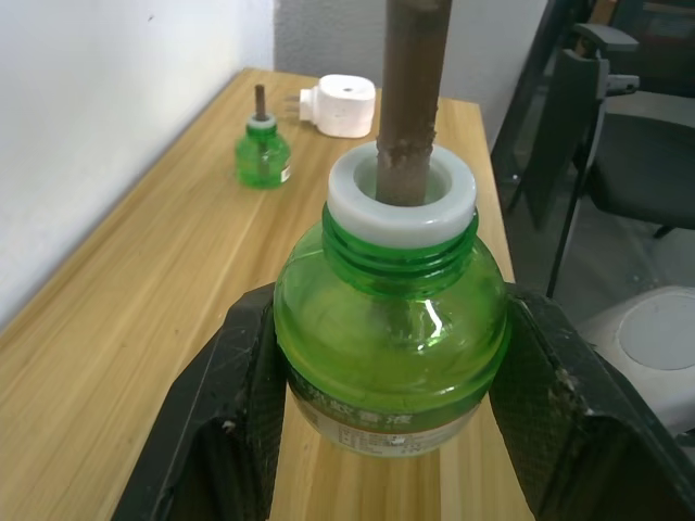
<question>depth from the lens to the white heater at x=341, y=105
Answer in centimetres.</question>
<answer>39.9 cm or so.</answer>
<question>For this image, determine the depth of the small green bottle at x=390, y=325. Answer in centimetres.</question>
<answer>Close to 6.6 cm.</answer>
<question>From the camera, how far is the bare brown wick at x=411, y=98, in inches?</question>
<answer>2.2 in from the camera.</answer>
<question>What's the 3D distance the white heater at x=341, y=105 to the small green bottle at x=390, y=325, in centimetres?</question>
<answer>I get 36.7 cm.</answer>
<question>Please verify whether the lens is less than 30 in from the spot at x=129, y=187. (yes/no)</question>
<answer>yes</answer>
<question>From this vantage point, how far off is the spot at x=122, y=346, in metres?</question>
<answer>0.219 m or so.</answer>
